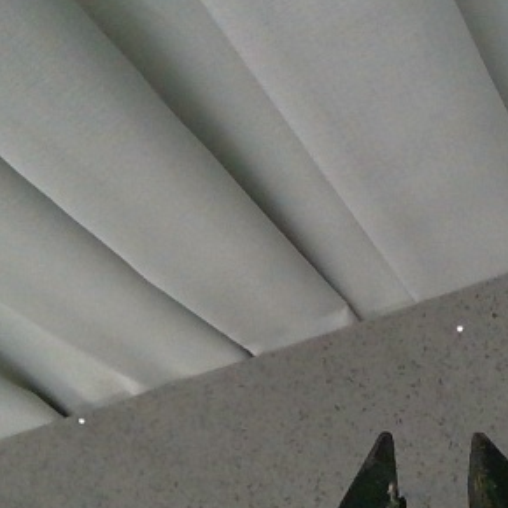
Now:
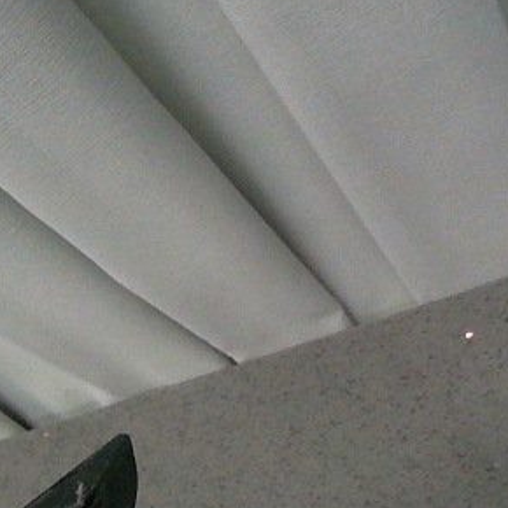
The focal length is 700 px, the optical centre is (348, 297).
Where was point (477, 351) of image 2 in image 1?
[466, 343]
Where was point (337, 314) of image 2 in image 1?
[343, 310]
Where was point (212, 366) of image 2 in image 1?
[232, 358]
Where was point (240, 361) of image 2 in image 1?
[256, 354]
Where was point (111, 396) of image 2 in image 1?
[140, 386]
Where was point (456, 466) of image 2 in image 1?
[444, 445]
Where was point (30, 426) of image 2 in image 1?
[67, 413]
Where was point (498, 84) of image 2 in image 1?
[474, 106]
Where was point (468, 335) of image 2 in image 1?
[459, 329]
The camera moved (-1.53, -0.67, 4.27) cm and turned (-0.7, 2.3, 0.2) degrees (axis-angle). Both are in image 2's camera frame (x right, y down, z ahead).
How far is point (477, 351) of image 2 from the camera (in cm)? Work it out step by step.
In image 1: (466, 343)
Lens distortion: small
With the camera's turn undone = (466, 343) rotated by (0.7, -2.3, -0.2) degrees = (437, 334)
Disparity in x = 437 − 477 = -40 px
Pixels from centre = 437 − 348 = 89 px
Depth = (focal length × move right − pixels from centre × move ahead) / disparity = (700 × (-1.53) − 89 × 4.27) / (-40) = (-1071 − 380.03) / (-40) = -1451.03 / (-40) = 36.3 cm
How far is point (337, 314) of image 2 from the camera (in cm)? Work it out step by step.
In image 1: (343, 310)
Lens distortion: small
With the camera's turn undone = (343, 310) rotated by (0.7, -2.3, -0.2) degrees = (315, 302)
Disparity in x = 315 − 337 = -22 px
Pixels from centre = 315 − 348 = -33 px
Depth = (focal length × move right − pixels from centre × move ahead) / disparity = (700 × (-1.53) − (-33) × 4.27) / (-22) = (-1071 − (-140.91)) / (-22) = -930.09 / (-22) = 42.3 cm
